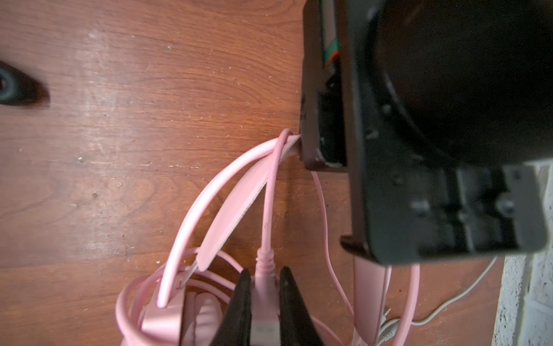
Query: camera to the spot at pixel (399, 151) distance pls
I need it in cm. Use a full sentence.
Result: In this image, the depth of the spot at pixel (399, 151) is roughly 5.2 cm.
Query: Which has the larger distance to the camera, the spot at pixel (310, 233) or the spot at pixel (42, 41)? Use a full sentence.
Result: Comparing the spot at pixel (42, 41) and the spot at pixel (310, 233), the more distant object is the spot at pixel (310, 233).
Query: Is the spot at pixel (255, 189) set back farther from the camera than the spot at pixel (137, 196)?
Result: nope
Query: how far away is the spot at pixel (96, 86) from the camera in this shot
I need it in cm. Use a full sentence.
Result: From the lens, the spot at pixel (96, 86) is about 14.3 cm away.
Query: Need depth of the spot at pixel (118, 192) from the camera. I need it in cm. Use a full sentence.
Result: From the viewpoint of this photo, the spot at pixel (118, 192) is 15.3 cm away.
Query: Between the spot at pixel (255, 189) and the spot at pixel (399, 151), how far is it in cm? Use a full sentence.
Result: From the spot at pixel (399, 151) to the spot at pixel (255, 189) it is 6.6 cm.
Query: Estimate how far the spot at pixel (137, 196) lies from the spot at pixel (42, 41) in the physical scene. I need it in cm. Use a full sentence.
Result: The segment joining the spot at pixel (42, 41) and the spot at pixel (137, 196) has a length of 11.6 cm.
